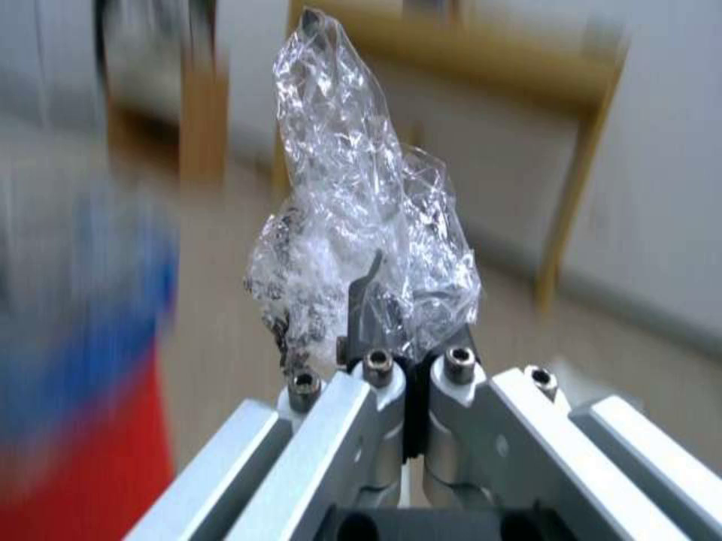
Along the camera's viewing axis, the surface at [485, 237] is 1.98 metres out.
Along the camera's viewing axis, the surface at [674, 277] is 1.63 metres out.
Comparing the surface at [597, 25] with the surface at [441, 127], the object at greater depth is the surface at [441, 127].
